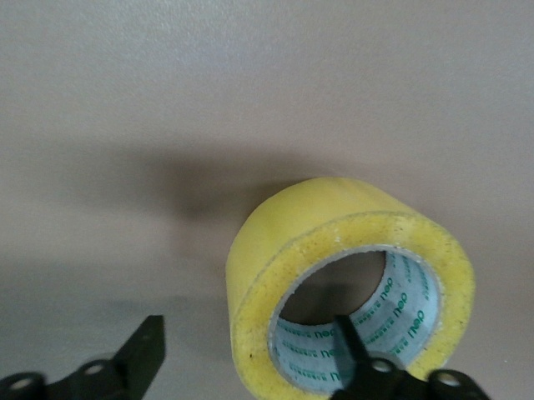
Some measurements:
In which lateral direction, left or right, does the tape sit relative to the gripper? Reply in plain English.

Right!

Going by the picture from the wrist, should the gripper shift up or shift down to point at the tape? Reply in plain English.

Shift up.

